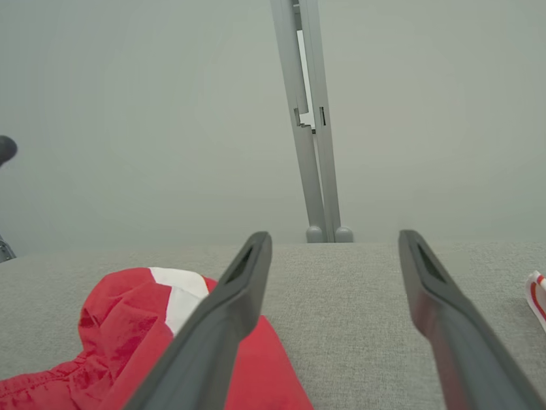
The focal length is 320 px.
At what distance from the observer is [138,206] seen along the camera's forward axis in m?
0.89

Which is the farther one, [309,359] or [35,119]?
[35,119]

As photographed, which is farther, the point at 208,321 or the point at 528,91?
the point at 528,91

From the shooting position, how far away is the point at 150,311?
0.25 m

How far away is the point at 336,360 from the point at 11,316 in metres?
0.38

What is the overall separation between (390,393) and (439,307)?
6.75 inches

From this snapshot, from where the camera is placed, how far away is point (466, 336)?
0.06 meters

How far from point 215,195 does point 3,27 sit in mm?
591

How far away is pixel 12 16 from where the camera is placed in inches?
30.16

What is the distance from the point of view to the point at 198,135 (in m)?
0.75

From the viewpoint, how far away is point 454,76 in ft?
1.73

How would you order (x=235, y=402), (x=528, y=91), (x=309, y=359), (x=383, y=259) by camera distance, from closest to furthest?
(x=235, y=402) < (x=309, y=359) < (x=383, y=259) < (x=528, y=91)

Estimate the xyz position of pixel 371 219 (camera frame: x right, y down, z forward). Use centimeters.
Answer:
(21.8, 3.2, 68.8)

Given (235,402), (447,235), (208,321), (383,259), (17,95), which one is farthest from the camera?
(17,95)

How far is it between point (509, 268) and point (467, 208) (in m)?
0.36

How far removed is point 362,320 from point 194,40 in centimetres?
61.8

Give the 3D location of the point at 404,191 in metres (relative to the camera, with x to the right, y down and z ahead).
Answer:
(0.273, -0.029, 0.638)

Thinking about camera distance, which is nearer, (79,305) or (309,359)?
(309,359)

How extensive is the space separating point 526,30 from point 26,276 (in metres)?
0.85

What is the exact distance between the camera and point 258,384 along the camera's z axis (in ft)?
0.60

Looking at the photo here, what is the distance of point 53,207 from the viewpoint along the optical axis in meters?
0.98

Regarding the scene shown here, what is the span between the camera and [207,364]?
0.07 metres

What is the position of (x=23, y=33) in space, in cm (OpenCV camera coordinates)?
(-54.2, -37.6, 77.3)
